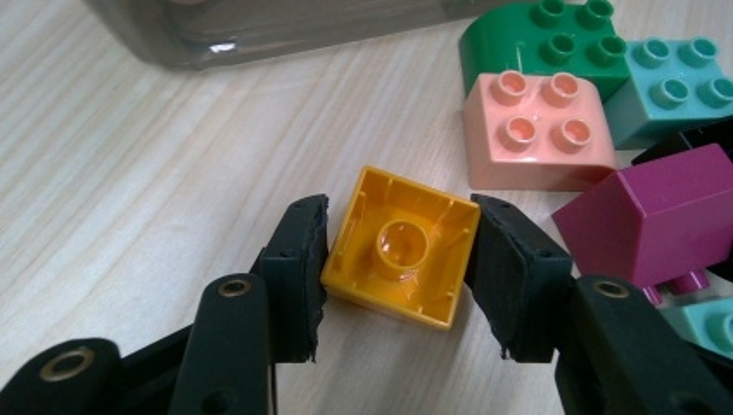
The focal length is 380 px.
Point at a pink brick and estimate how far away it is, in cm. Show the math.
Position in the image: (535, 127)
Opposite edges: (465, 130), (607, 130)
Size in the image = 607 − 465 = 142 px
True size ≈ 4.3 cm
Depth = focal length × true size / size in the image = 380 × 4.3 / 142 = 11.5 cm
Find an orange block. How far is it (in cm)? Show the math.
Position in the image: (388, 279)
Opposite edges: (382, 310), (425, 188)
Size in the image = √((425 − 382)² + (310 − 188)²) = 129 px
True size ≈ 3.0 cm
Depth = focal length × true size / size in the image = 380 × 3.0 / 129 = 8.8 cm
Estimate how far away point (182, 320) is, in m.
0.105
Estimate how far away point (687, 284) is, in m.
0.103
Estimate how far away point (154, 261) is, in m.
0.111
